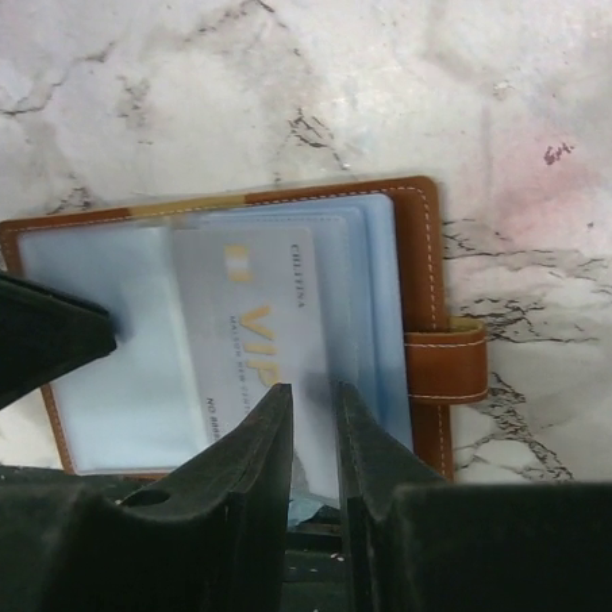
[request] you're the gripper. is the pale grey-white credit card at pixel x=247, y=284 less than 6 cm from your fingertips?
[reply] Yes.
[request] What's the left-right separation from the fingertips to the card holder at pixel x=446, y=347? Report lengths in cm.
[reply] 3.7 right
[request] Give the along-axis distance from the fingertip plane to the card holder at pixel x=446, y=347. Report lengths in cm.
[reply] 1.0
